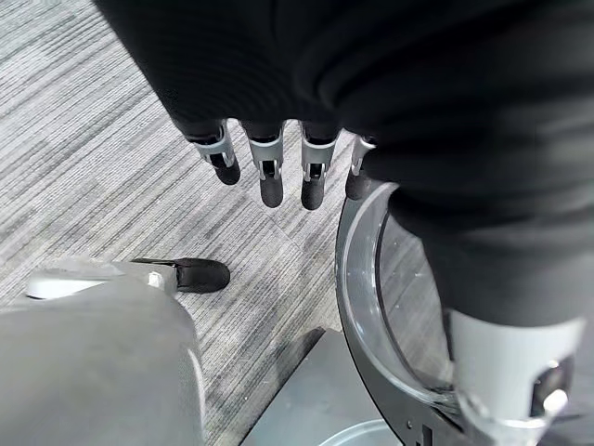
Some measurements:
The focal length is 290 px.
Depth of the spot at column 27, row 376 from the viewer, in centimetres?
14.0cm

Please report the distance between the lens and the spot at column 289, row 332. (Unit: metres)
0.629m

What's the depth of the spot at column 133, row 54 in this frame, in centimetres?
6.6cm

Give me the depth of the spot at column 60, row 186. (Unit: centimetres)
47.9cm

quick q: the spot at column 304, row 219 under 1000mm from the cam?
yes

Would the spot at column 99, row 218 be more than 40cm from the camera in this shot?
yes

